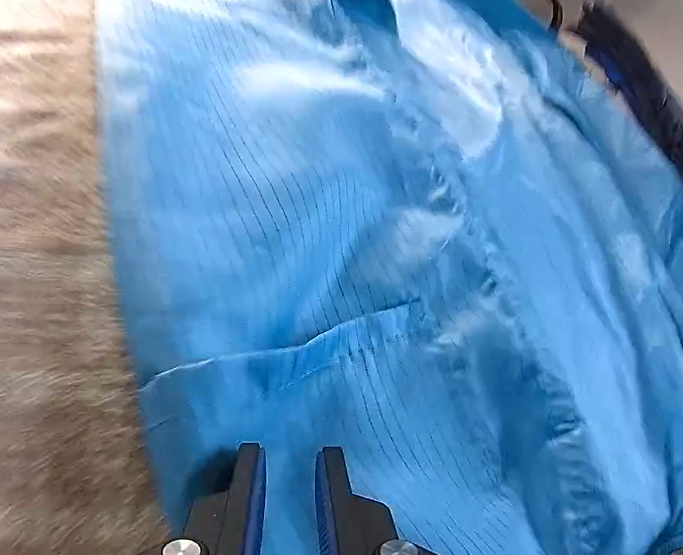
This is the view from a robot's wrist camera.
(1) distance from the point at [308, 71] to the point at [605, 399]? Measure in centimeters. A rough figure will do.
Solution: 25 cm
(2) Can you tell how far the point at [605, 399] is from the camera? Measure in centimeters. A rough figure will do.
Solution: 25 cm
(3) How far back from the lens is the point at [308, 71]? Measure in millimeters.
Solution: 233 mm
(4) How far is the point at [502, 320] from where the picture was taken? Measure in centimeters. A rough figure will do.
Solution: 19 cm
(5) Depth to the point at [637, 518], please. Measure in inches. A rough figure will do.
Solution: 8 in
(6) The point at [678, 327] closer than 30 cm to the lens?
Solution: nope
